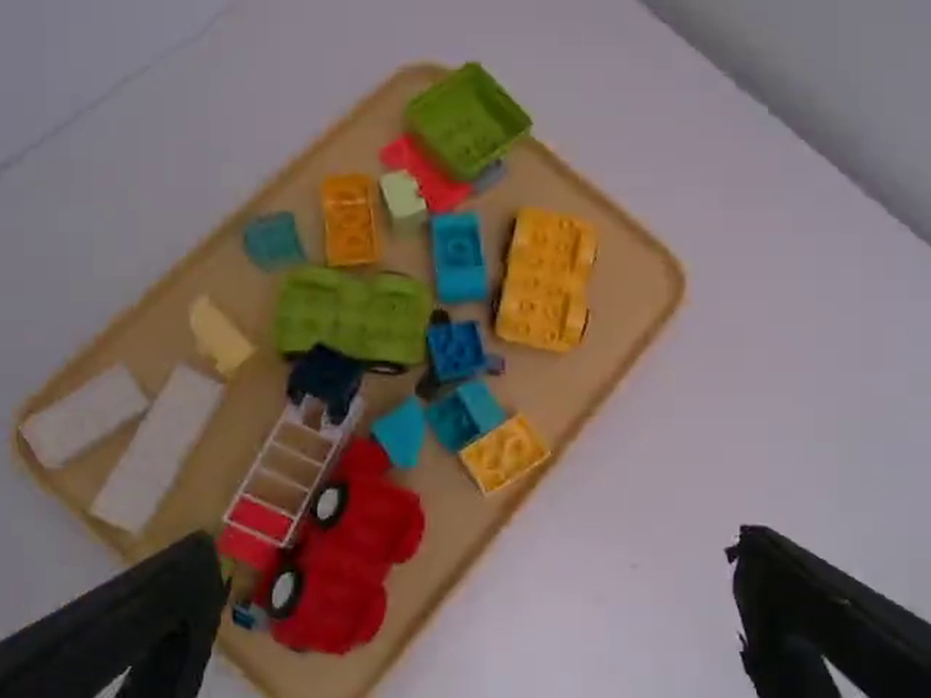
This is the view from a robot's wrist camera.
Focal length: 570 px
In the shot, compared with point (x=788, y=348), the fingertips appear lower.
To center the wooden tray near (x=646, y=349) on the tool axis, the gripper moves 4.6 in to the right and 3.9 in down.
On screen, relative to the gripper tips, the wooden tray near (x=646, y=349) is higher.
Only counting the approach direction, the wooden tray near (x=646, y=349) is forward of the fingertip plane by 11.3 in.
